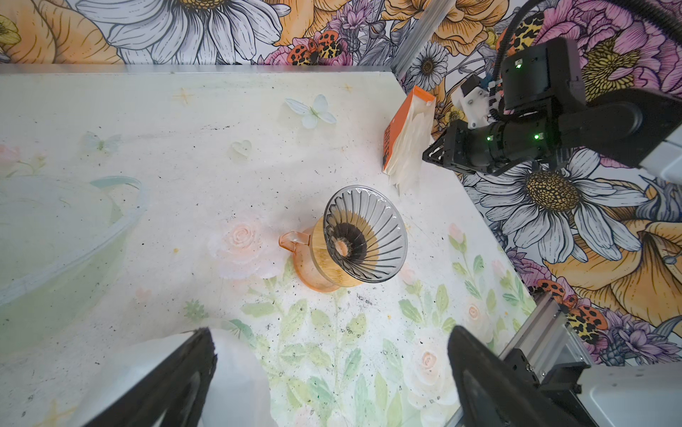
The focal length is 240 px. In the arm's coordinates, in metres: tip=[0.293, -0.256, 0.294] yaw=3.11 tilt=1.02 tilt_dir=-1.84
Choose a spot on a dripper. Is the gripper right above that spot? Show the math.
Dripper: at (365, 233)
Going straight down, the gripper lands at: (253, 347)
Gap right in the picture ≈ 0.118 m
Gap up in the picture ≈ 0.128 m
Picture right, in the arm's axes = (cos(yaw), sin(yaw)) = (cos(3.11), sin(3.11)) = (-1.000, 0.032)
Picture up, in the arm's axes = (-sin(yaw), cos(yaw)) = (-0.032, -1.000)
Move = gap right × picture right + gap up × picture up = 0.118 × (-1.000, 0.032) + 0.128 × (-0.032, -1.000) = (-0.122, -0.124) m
Goal = tip + move = (0.293, -0.256) + (-0.122, -0.124) = (0.171, -0.380) m
Distance to move = √((-0.122)² + (-0.124)²) = 0.174 m
Lined up (within 0.02 m)? 0.174 ≥ 0.02, so no
